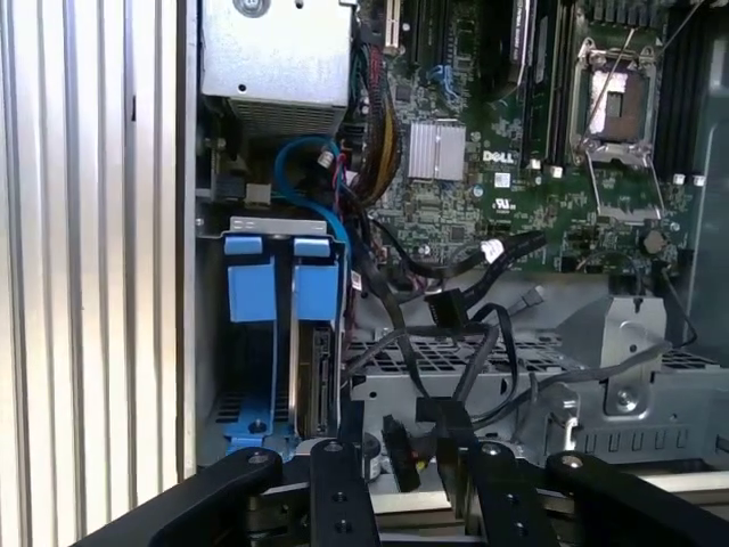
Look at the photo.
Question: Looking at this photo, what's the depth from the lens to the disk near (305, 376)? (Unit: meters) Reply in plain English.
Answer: Estimated at 0.223 m.

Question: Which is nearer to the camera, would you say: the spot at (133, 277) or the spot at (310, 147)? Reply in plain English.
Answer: It looks like the spot at (310, 147) is nearer.

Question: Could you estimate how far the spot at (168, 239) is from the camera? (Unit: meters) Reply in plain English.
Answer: About 0.350 m.

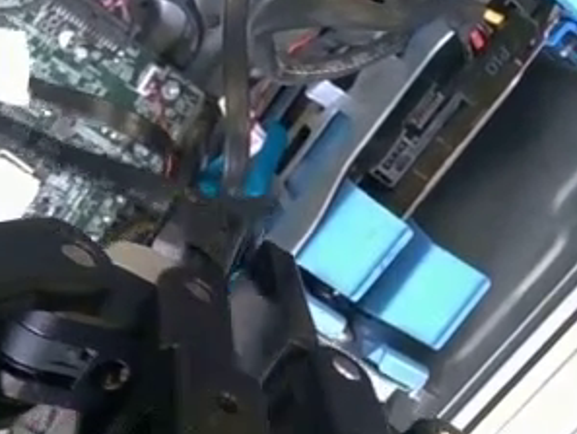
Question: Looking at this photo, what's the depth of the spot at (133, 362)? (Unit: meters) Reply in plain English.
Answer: Estimated at 0.109 m.

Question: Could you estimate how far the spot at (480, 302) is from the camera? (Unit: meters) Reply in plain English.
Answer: About 0.250 m.

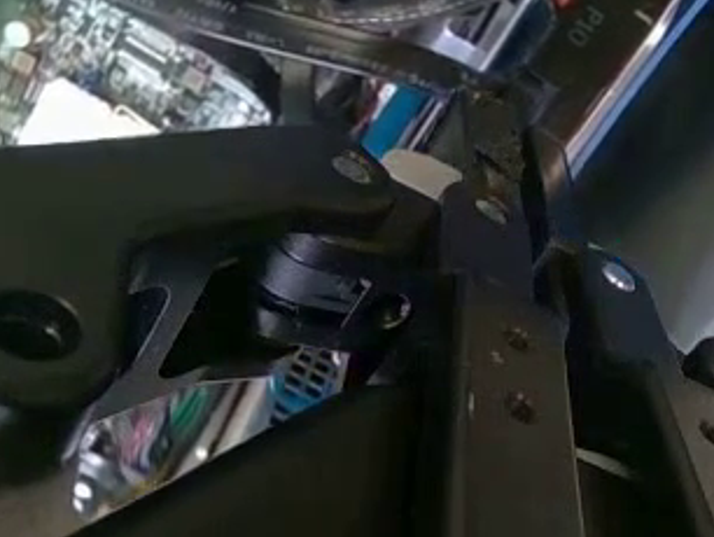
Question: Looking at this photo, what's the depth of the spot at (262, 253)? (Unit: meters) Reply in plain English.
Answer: Estimated at 0.104 m.

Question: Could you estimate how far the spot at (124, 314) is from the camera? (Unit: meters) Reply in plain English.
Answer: About 0.078 m.

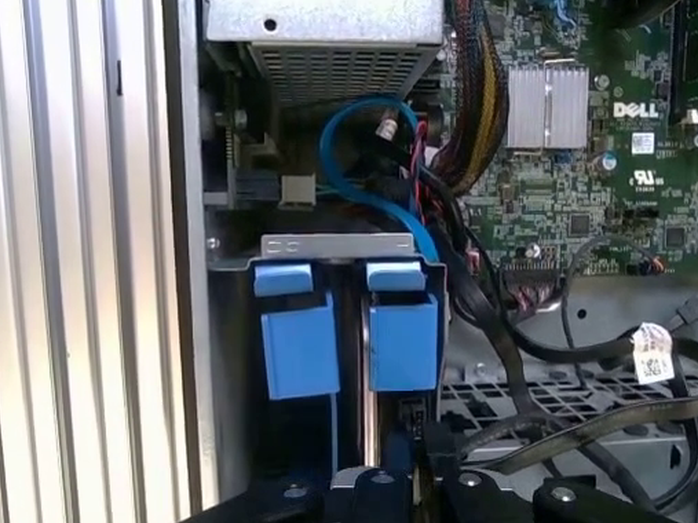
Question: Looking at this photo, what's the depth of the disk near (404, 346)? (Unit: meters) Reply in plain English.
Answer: Estimated at 0.161 m.

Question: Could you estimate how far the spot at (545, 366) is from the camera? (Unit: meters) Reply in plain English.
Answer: About 0.317 m.

